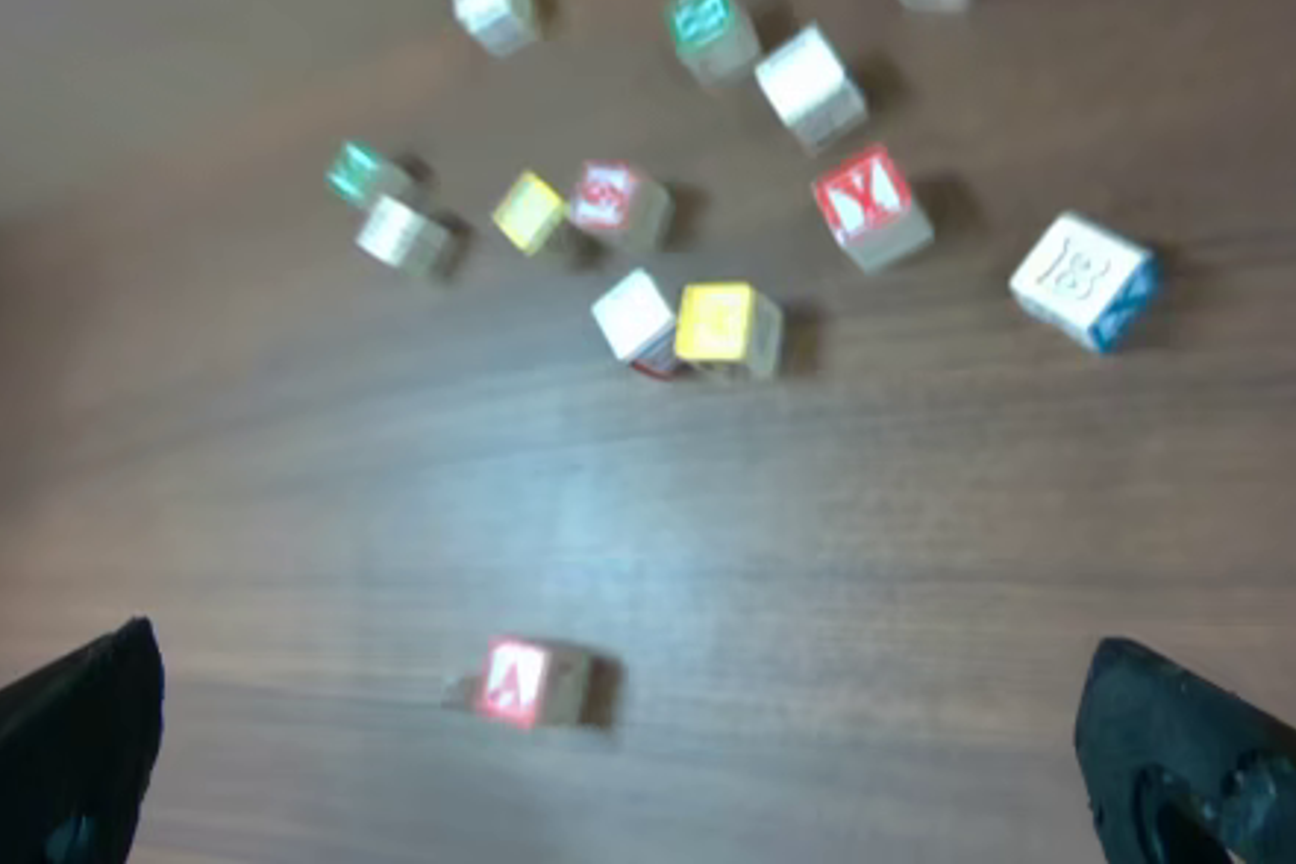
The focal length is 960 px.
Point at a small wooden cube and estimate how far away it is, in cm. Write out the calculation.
Location: (1082, 286)
Opposite edges: (1035, 249), (1139, 311)
Apparent size = sqrt((1139 - 1035)**2 + (311 - 249)**2) = 121 px
Physical size ~ 4.0 cm
Distance = focal length * physical size / apparent size = 960 * 4.0 / 121 = 31.7 cm
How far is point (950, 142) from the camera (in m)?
0.38
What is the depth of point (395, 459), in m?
0.49
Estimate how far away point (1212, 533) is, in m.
0.29
